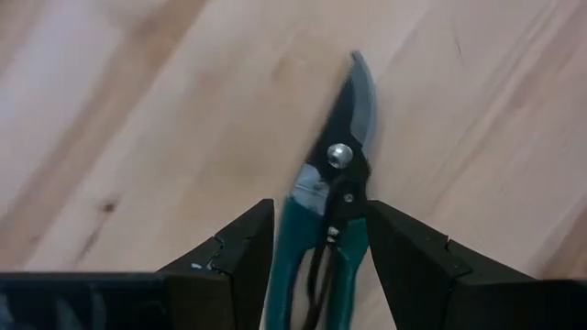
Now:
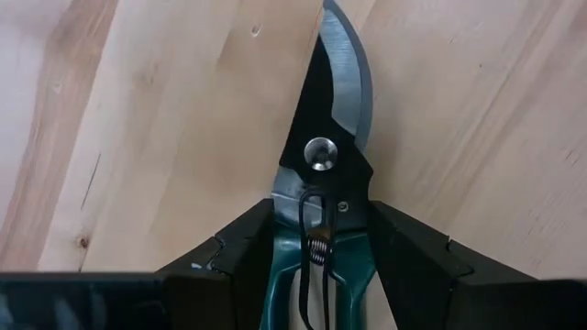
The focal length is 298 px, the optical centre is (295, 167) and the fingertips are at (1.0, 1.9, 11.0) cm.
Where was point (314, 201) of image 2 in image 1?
[325, 192]
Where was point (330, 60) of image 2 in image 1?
[354, 89]
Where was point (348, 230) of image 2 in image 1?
[351, 217]
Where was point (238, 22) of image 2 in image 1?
[290, 51]
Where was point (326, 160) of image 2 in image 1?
[342, 161]
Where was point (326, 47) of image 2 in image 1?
[352, 82]
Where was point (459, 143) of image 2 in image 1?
[441, 159]
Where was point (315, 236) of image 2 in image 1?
[328, 224]
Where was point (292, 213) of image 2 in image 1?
[307, 201]
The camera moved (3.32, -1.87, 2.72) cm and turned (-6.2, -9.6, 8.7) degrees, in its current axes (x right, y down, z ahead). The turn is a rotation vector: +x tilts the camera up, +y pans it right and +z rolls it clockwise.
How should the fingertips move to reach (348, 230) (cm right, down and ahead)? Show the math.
Match in image 1: (351, 217)
Lens distortion: small
Corrected for the turn = (351, 217) rotated by (6.2, 9.6, -8.7) degrees = (409, 173)
Disparity in x = 409 − 348 = 61 px
Pixels from centre = 409 − 295 = 114 px
Depth = (focal length × move right − pixels from centre × move ahead) / disparity = (298 × 3.32 − 114 × 2.72) / 61 = (989.36 − 310.08) / 61 = 679.28 / 61 = 11.1 cm
Right of the camera = (x − centre x) × depth / focal length = (348 − 295) × 11.1 / 298 = 2.0 cm
Down from the camera = (y − centre y) × depth / focal length = (230 − 167) × 11.1 / 298 = 2.3 cm
From the fingertips = (right, down, depth) − fingertips = (2.0, 2.3, 11.1) − (1.0, 1.9, 11.0) = (1.0, 0.4, 0.1) cm
Between the fingers? yes
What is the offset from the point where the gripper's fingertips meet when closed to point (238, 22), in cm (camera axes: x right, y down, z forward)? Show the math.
Match in image 1: (290, 51)
Lens distortion: small
Corrected for the turn = (290, 51) rotated by (6.2, 9.6, -8.7) degrees = (320, 10)
Disparity in x = 320 − 238 = 82 px
Pixels from centre = 320 − 295 = 25 px
Depth = (focal length × move right − pixels from centre × move ahead) / disparity = (298 × 3.32 − 25 × 2.72) / 82 = (989.36 − 68) / 82 = 921.36 / 82 = 11.2 cm
Right of the camera = (x − centre x) × depth / focal length = (238 − 295) × 11.2 / 298 = -2.1 cm
Down from the camera = (y − centre y) × depth / focal length = (22 − 167) × 11.2 / 298 = -5.4 cm
From the fingertips = (right, down, depth) − fingertips = (-2.1, -5.4, 11.2) − (1.0, 1.9, 11.0) = (-3.1, -7.3, 0.2) cm
Between the fingers? no
